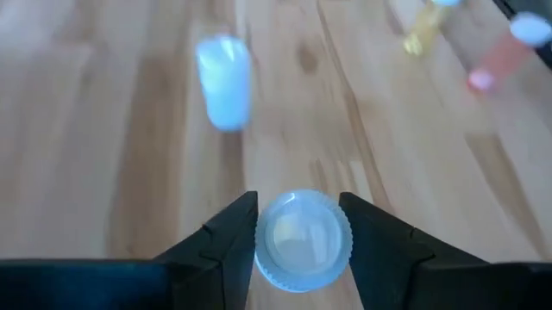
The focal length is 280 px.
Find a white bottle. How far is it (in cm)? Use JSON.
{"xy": [222, 57], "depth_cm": 17.1}
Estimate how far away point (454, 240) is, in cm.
18.7
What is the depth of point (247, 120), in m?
0.222
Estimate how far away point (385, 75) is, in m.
0.262
